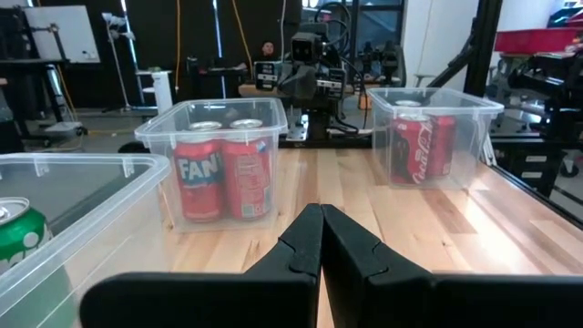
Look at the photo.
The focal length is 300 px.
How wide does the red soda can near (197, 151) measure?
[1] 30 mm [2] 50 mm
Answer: 2
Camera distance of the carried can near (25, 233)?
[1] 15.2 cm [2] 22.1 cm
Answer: 2
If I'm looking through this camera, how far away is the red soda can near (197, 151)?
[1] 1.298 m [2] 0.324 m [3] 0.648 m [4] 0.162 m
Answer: 2
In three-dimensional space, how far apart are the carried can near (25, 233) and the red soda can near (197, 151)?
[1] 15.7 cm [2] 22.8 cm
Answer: 1
